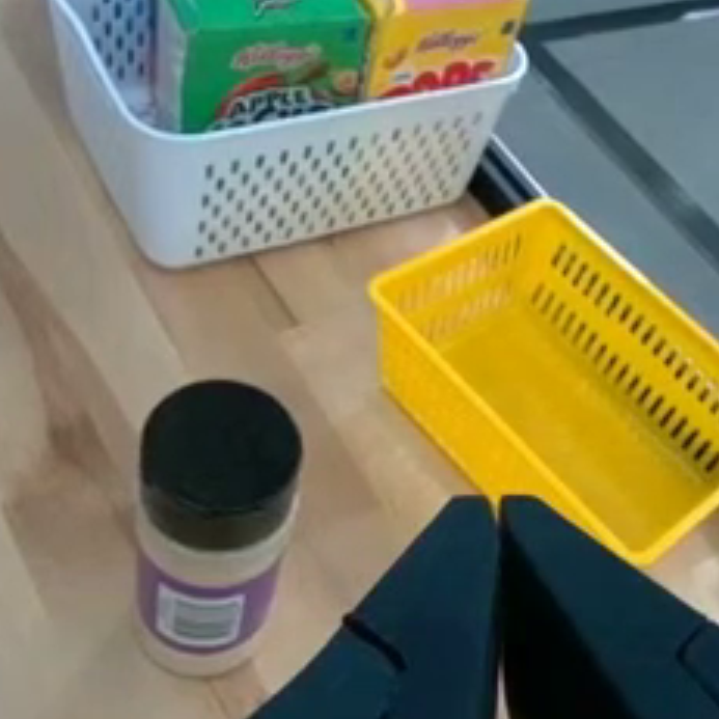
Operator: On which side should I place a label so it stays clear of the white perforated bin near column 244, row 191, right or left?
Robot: Right.
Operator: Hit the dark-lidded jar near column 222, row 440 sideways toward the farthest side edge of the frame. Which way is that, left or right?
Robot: Right.
